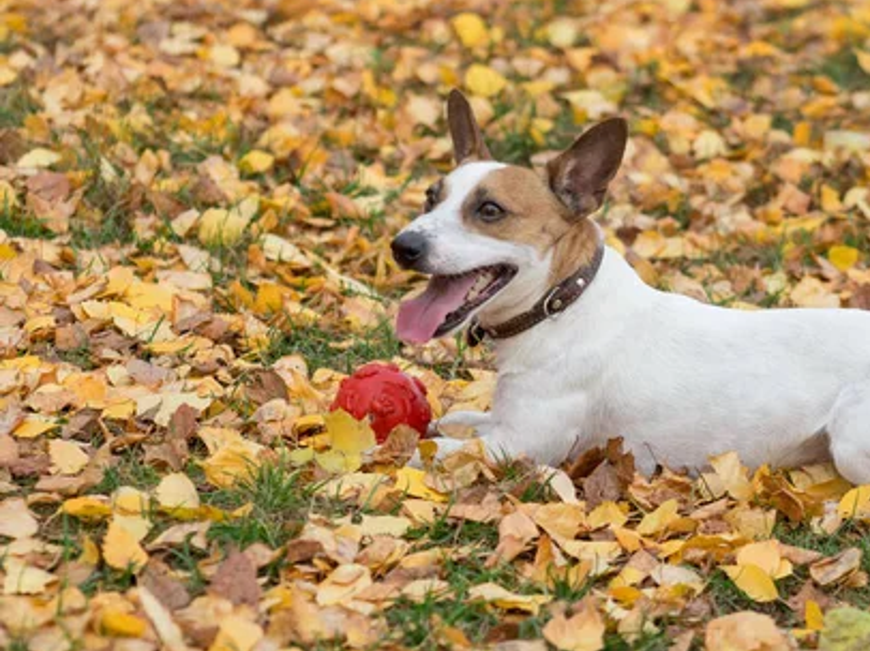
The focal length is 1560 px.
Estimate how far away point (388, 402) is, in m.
4.559
